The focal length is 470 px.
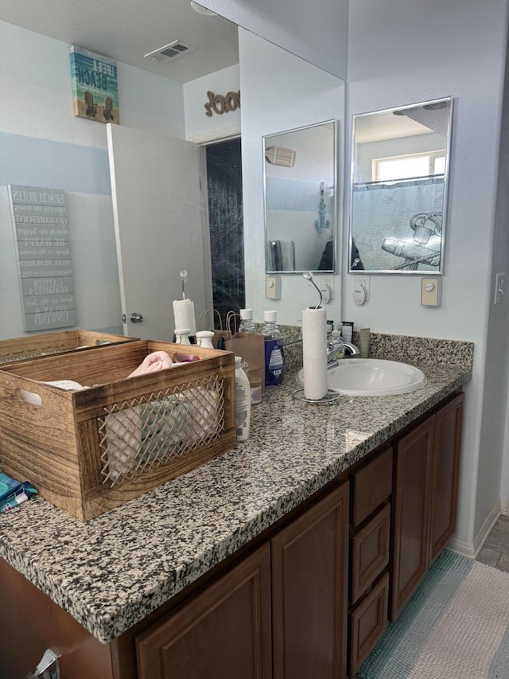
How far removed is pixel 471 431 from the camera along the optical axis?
6.59ft

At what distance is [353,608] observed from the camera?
1.35 metres

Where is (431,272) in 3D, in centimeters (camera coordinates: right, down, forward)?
(74, -28, 197)

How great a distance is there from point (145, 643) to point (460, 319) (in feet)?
5.52

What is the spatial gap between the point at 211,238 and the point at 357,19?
4.22ft

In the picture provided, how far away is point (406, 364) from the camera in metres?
1.95

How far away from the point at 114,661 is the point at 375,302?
1.77 metres

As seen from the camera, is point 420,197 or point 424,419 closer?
point 424,419

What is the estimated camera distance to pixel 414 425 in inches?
61.7

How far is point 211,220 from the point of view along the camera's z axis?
1502 mm

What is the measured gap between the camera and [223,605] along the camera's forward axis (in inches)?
33.6

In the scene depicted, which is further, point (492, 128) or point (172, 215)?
point (492, 128)

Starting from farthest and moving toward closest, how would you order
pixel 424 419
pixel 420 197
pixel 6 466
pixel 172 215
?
pixel 420 197
pixel 424 419
pixel 172 215
pixel 6 466

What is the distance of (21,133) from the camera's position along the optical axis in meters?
1.01

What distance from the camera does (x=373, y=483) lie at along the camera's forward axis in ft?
4.35

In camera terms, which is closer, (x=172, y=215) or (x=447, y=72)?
(x=172, y=215)

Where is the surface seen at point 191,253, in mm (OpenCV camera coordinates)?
(-192, -260, 1426)

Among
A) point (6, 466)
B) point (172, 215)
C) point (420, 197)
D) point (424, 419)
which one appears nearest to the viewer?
point (6, 466)

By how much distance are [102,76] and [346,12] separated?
140 centimetres

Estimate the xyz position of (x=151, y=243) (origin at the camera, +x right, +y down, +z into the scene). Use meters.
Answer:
(-0.28, -0.26, 1.30)

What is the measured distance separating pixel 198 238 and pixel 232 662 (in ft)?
3.56

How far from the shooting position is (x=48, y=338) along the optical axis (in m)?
1.11

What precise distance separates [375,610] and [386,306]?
1.22 metres
